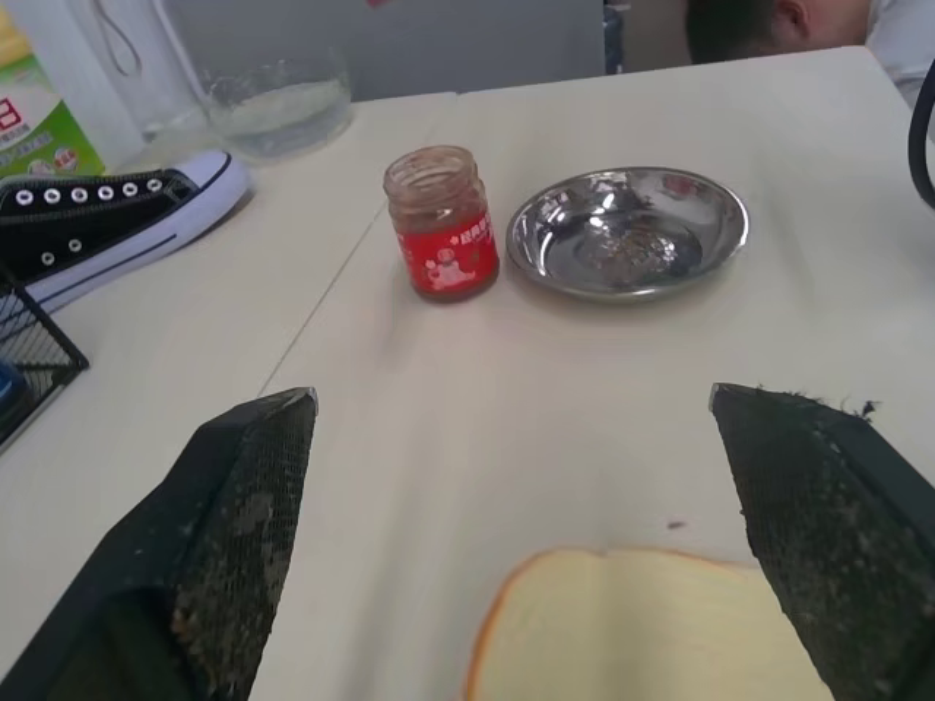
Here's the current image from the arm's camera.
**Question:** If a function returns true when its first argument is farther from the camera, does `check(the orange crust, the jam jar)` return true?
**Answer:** no

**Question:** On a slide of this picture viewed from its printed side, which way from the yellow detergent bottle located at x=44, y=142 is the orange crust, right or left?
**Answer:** right

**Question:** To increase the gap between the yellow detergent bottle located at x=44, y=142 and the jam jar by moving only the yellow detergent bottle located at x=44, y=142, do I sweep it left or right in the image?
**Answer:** left

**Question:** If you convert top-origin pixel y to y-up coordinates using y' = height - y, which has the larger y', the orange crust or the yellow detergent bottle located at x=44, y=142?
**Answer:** the yellow detergent bottle

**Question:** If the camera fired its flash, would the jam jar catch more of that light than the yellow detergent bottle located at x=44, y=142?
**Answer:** yes

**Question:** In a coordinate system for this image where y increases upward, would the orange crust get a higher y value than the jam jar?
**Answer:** no

